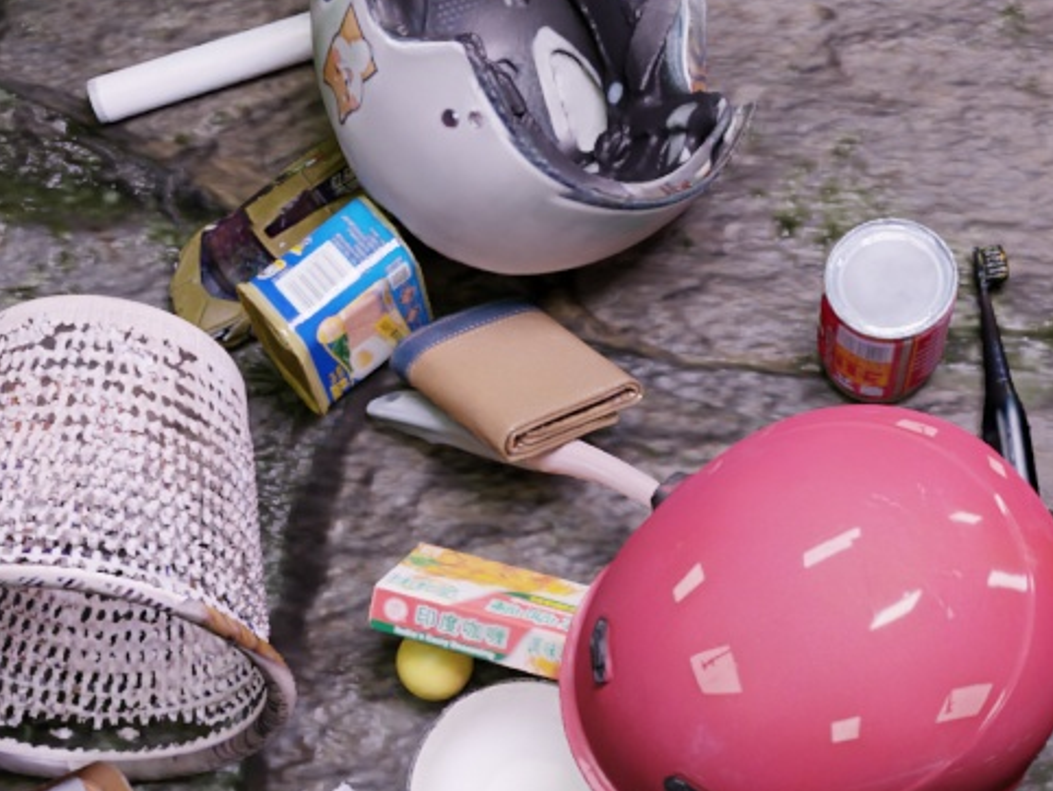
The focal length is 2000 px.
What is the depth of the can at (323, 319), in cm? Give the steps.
Edge pixels: (268, 356), (409, 245)
Actual size ≈ 9.6 cm
Size in the image = √((409 − 268)² + (356 − 245)²) = 179 px
Distance = focal length × actual size / size in the image = 2000 × 9.6 / 179 = 107.3 cm
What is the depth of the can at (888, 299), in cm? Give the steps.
Edge pixels: (888, 217), (888, 404)
Actual size ≈ 9.7 cm
Size in the image = 404 − 217 = 187 px
Distance = focal length × actual size / size in the image = 2000 × 9.7 / 187 = 103.7 cm
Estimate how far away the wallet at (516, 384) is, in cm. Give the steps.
Edge pixels: (390, 360), (641, 395)
Actual size ≈ 13.3 cm
Size in the image = √((641 − 390)² + (395 − 360)²) = 253 px
Distance = focal length × actual size / size in the image = 2000 × 13.3 / 253 = 105.1 cm
